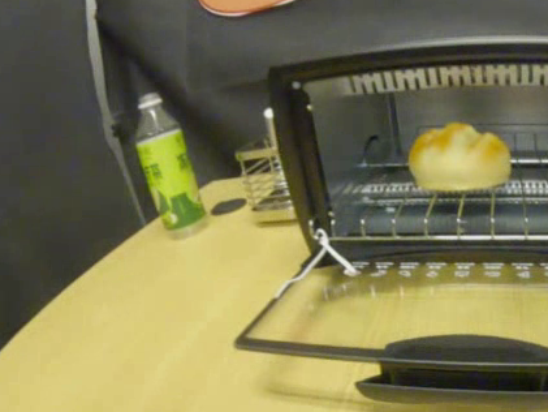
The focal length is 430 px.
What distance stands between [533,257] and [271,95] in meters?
0.235

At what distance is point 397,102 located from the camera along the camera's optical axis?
46.7cm

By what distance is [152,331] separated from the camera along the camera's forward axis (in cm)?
36.4

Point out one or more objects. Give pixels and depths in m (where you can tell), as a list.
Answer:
- round bread roll (458, 157)
- black toaster oven (514, 153)
- small wire holder (264, 179)
- wire rack (488, 205)
- green-labelled bottle (168, 163): 0.525 m

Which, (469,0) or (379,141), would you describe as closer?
(379,141)

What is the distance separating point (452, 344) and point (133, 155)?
2.874ft

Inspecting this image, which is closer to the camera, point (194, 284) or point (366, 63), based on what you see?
point (366, 63)

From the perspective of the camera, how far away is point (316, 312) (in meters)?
0.310

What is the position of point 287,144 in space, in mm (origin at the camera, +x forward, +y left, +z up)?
(318, -7, 52)

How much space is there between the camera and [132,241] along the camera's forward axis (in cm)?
66.1

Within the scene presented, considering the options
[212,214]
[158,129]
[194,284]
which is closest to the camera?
[194,284]

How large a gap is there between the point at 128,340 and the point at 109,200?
59.6 cm

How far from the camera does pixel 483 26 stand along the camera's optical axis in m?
0.536

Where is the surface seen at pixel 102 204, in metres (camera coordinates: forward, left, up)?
(0.875, 0.380, 0.024)

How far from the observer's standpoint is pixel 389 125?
48.0cm

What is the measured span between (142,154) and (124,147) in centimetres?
44.7

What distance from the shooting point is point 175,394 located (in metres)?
0.269

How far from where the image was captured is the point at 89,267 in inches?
33.09
